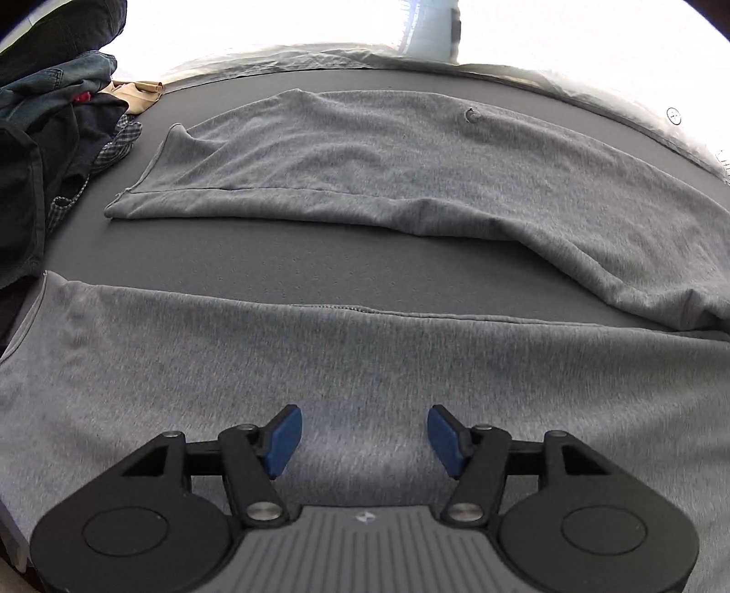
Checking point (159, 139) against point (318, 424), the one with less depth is point (318, 424).
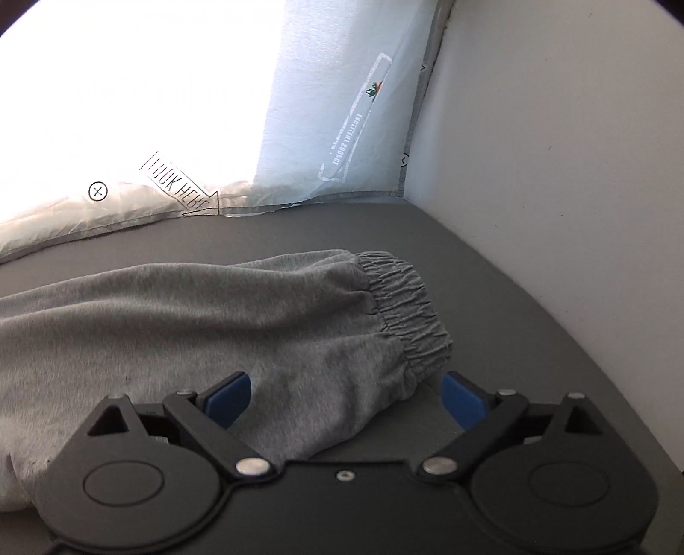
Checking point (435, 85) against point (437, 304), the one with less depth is point (437, 304).
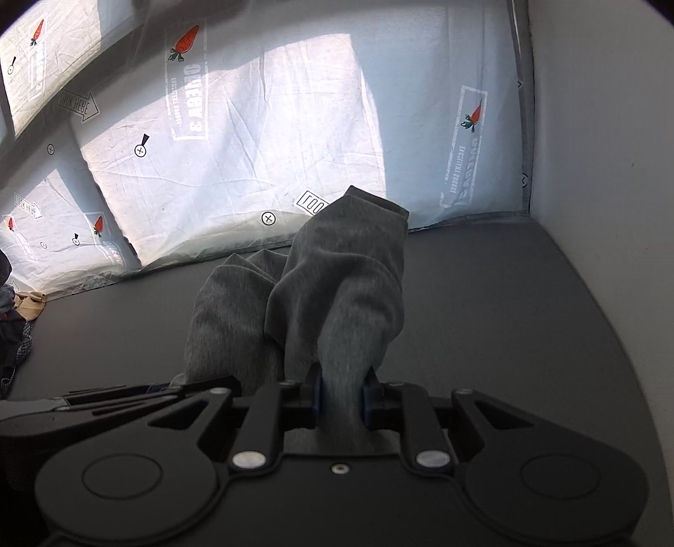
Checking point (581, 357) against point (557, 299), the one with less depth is point (581, 357).
